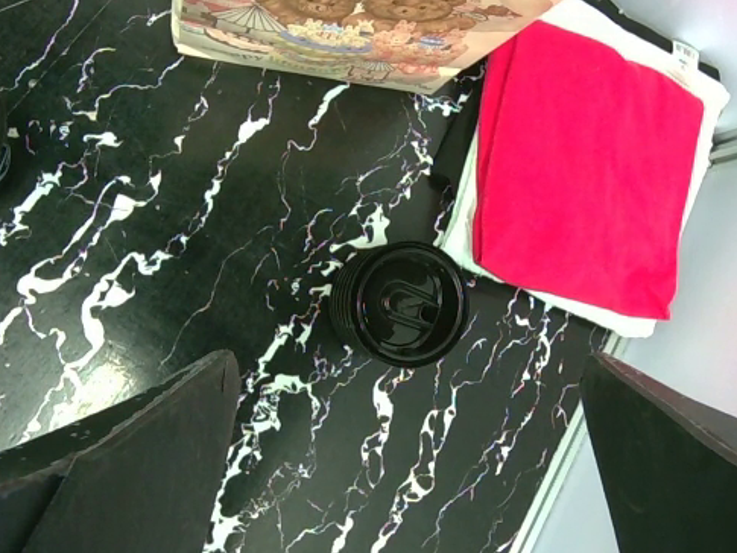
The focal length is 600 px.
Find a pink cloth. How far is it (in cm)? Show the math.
Pixel: (588, 134)
Edges: (563, 294), (602, 45)
Span in the image = √((602 - 563)² + (294 - 45)²) = 252 px
Real span ≈ 22.8 cm
Depth = focal length × real span / span in the image = 600 × 22.8 / 252 = 54.3 cm
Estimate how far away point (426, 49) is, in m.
0.42
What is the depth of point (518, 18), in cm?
37.5
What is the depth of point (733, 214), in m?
0.63
